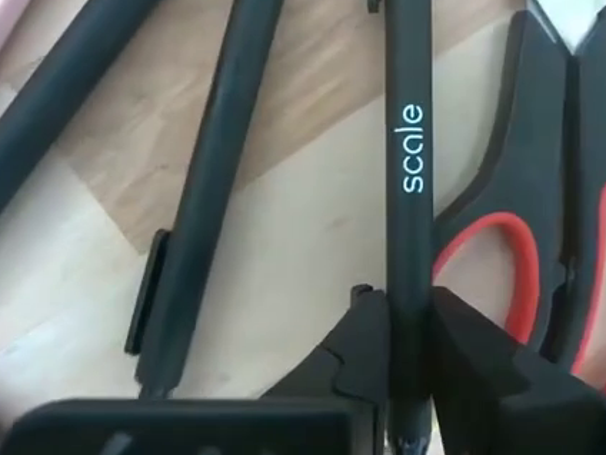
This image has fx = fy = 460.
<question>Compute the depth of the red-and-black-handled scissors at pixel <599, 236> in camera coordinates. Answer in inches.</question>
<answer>4</answer>
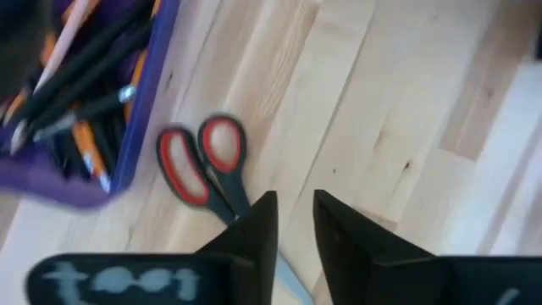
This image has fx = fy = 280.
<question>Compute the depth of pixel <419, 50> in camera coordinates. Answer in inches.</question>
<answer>9</answer>
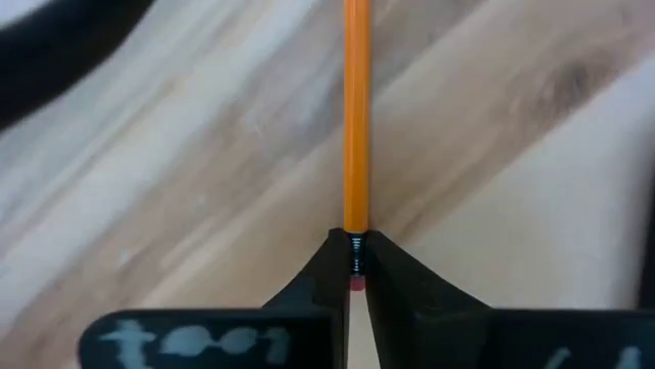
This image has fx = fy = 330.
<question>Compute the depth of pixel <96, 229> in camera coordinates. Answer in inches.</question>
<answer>5</answer>
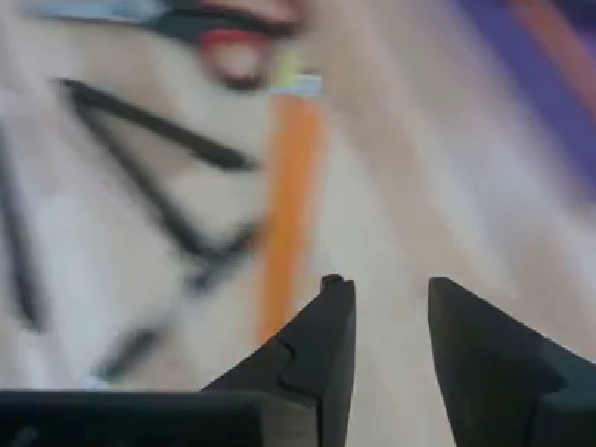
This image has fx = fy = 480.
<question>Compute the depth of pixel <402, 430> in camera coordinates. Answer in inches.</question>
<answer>10</answer>
